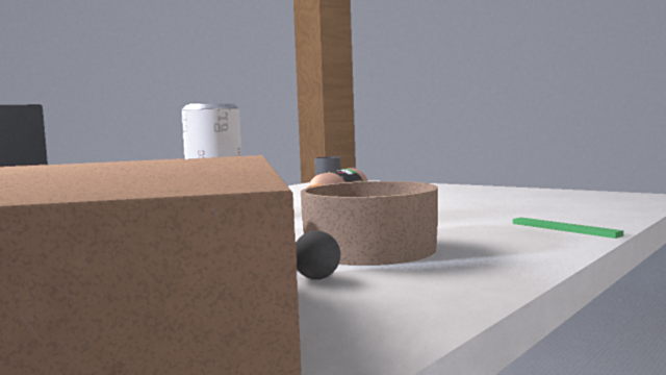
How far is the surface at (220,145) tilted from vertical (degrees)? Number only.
0
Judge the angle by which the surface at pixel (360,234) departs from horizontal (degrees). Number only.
87
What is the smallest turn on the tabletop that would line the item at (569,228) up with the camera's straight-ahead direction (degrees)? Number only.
36
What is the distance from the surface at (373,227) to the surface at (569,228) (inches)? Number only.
8.8
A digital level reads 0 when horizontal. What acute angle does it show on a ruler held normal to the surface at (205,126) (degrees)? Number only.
0
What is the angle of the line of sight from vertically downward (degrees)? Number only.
84
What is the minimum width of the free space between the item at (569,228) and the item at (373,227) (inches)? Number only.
5.0
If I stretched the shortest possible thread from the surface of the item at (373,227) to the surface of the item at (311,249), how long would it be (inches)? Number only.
1.0
